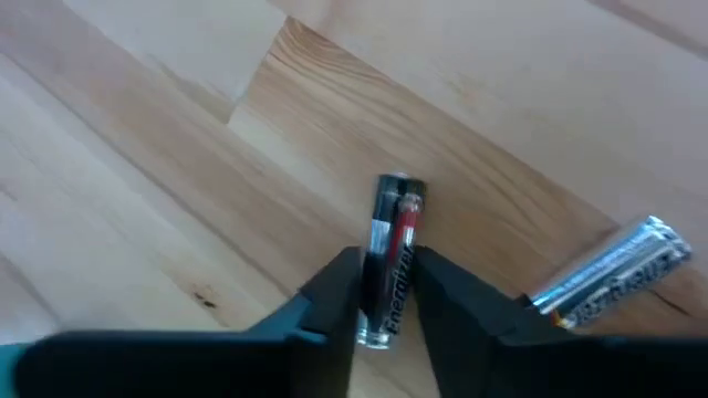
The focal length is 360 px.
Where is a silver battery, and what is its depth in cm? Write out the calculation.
Position in the image: (614, 274)
Edges: (594, 254), (621, 296)
Size in the image = sqrt((621 - 594)^2 + (296 - 254)^2) = 50 px
Physical size ≈ 1.1 cm
Distance from the camera = focal length * physical size / size in the image = 360 * 1.1 / 50 = 7.9 cm
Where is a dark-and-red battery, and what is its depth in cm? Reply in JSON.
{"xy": [389, 257], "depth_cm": 9.3}
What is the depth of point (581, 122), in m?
0.088
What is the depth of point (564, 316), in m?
0.083
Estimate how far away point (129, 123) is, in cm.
12.8
